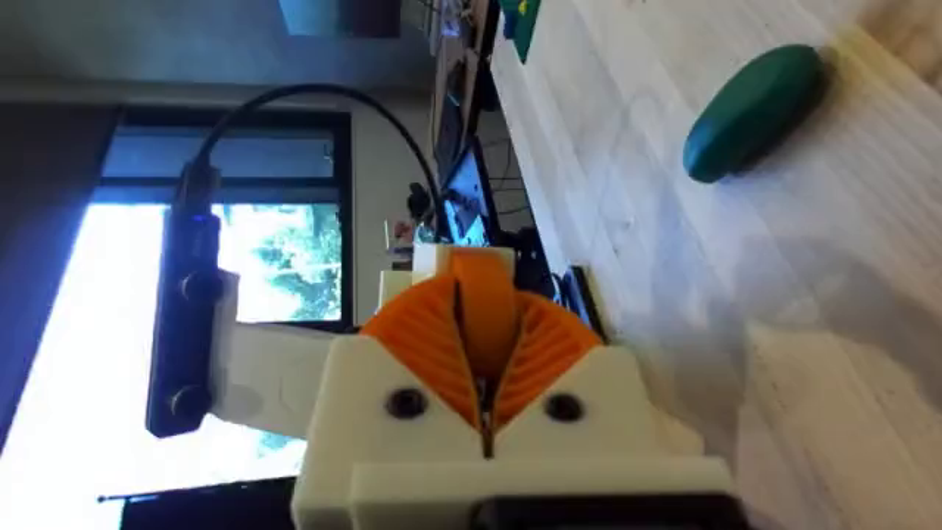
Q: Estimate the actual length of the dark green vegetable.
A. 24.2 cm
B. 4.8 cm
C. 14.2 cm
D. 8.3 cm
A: D.
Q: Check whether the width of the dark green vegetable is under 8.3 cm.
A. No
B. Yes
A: B.
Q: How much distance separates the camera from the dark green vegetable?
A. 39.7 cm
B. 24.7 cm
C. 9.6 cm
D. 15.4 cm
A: B.
